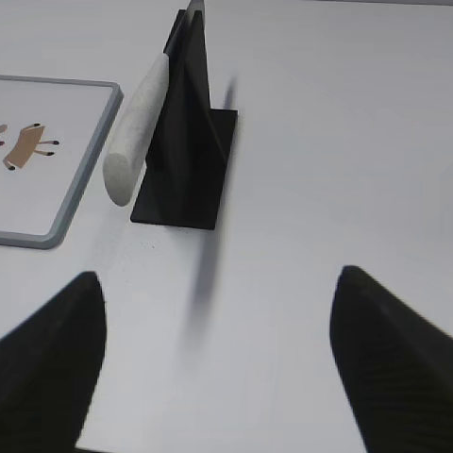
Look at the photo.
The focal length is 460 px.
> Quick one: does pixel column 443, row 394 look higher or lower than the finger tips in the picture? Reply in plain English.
In the picture, pixel column 443, row 394 appears lower than the finger tips.
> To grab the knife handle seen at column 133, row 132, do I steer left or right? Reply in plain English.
Looks like left.
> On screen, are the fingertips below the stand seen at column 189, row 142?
Yes.
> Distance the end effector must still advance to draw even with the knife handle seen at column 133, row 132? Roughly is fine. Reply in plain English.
18 cm along the approach axis.
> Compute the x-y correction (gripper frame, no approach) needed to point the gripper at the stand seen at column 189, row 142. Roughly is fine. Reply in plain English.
The in-plane displacement from the gripper axis to the stand seen at column 189, row 142 amounts to 2 cm to the left and 4 cm down.
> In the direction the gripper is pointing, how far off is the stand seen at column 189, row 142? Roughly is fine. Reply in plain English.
About 30 cm.
